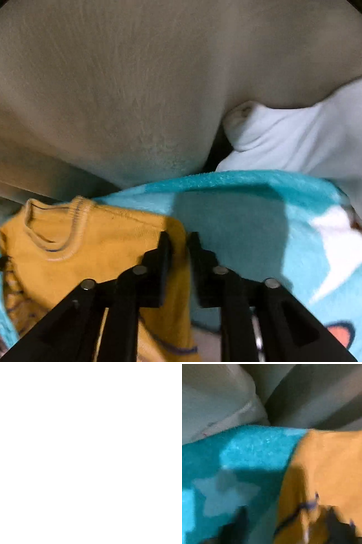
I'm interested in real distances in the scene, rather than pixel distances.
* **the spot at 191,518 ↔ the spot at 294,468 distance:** 0.108 m
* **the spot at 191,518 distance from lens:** 0.140 m
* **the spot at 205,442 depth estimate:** 0.167 m
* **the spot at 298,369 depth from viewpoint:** 0.140 m
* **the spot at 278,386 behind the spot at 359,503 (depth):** 0.028 m
